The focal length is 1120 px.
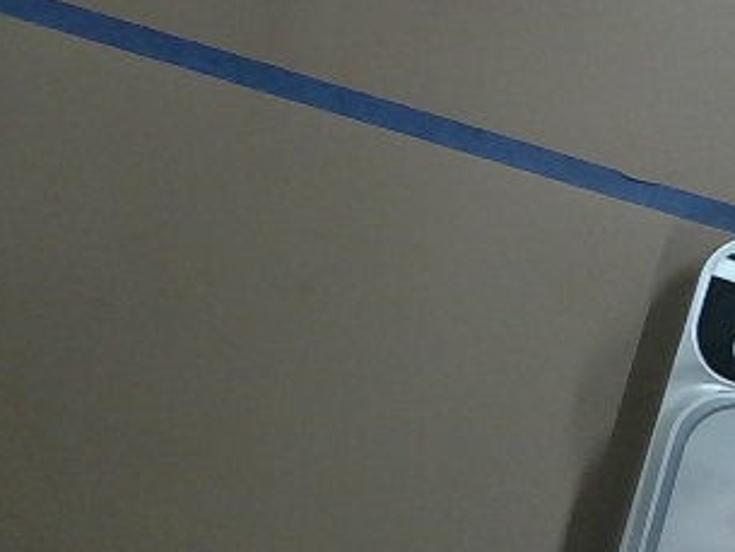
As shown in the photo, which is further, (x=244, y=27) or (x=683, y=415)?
(x=244, y=27)

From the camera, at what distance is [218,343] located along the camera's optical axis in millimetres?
396

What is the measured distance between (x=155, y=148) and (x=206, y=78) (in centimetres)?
3.0

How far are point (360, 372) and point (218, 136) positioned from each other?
3.79 inches

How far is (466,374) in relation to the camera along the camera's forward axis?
397 millimetres

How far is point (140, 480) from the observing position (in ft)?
1.297

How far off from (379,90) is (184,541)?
0.170 metres

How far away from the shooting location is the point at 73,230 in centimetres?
39.7

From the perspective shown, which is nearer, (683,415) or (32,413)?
(683,415)

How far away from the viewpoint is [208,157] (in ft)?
1.302

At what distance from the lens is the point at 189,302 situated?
0.396 meters

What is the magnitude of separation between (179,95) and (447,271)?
4.39 inches

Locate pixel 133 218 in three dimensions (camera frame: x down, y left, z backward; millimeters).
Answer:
(-20, 80, -397)

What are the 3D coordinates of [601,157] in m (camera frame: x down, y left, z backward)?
(-0.043, -0.084, -0.398)

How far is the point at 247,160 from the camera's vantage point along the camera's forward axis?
39.7 cm

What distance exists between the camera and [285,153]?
0.397 metres

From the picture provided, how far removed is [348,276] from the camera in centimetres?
39.7

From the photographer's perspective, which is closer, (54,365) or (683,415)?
(683,415)

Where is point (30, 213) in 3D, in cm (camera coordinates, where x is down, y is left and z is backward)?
(-2.2, 11.4, -39.6)

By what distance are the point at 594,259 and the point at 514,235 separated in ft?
0.099

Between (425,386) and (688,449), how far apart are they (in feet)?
0.305
